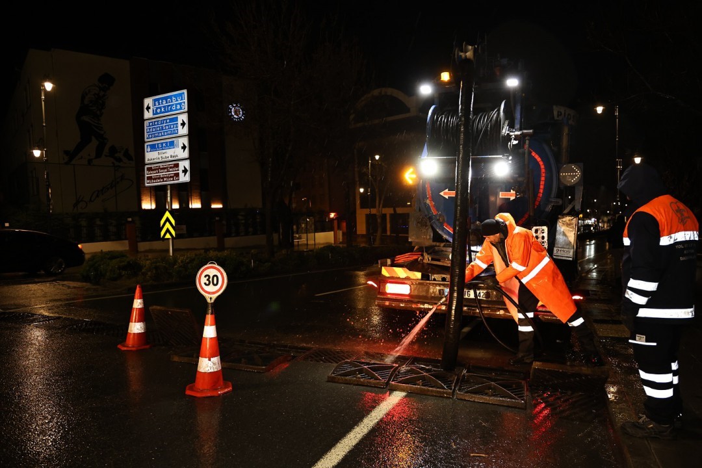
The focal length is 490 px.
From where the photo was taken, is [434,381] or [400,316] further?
[400,316]

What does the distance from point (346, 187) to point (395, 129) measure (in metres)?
10.5

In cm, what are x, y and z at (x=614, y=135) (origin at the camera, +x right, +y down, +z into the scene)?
(1276, -477, 2381)

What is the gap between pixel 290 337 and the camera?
7379mm

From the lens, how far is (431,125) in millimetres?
6934

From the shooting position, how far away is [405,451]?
375 cm

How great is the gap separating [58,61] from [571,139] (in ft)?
103

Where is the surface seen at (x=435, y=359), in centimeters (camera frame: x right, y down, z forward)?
(103, 152, 599)

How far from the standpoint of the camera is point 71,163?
29734 millimetres

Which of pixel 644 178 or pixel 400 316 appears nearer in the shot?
pixel 644 178

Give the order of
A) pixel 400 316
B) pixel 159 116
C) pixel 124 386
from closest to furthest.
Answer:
pixel 124 386, pixel 400 316, pixel 159 116

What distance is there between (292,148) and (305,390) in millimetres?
13221

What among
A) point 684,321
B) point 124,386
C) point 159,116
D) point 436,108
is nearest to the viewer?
point 684,321

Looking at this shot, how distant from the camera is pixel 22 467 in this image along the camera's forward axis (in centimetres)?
359

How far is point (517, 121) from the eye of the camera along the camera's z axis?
22.0 feet

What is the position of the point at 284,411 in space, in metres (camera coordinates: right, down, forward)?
(-0.61, 1.63, 4.54)

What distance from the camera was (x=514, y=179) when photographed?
670 cm

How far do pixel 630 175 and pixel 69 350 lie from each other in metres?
6.90

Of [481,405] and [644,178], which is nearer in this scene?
[644,178]

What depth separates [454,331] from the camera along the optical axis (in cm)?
523

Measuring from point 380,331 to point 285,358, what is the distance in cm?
202

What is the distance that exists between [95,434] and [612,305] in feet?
28.4

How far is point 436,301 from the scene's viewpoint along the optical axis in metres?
6.77
